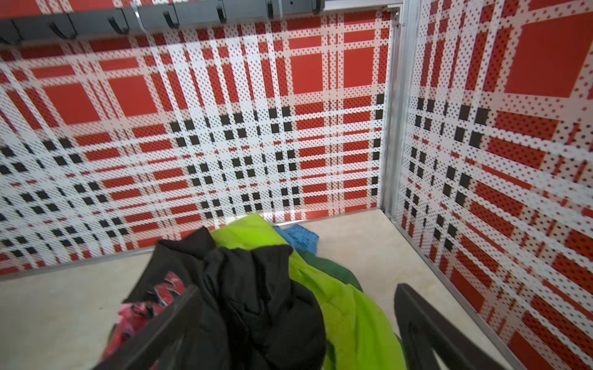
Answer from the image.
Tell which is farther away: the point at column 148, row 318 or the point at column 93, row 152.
point at column 93, row 152

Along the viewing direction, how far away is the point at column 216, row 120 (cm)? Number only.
47.0

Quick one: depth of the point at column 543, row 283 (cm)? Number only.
26.1

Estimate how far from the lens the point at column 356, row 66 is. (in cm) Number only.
45.5

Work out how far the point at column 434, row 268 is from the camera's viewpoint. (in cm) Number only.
44.1

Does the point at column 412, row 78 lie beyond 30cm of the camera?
Yep

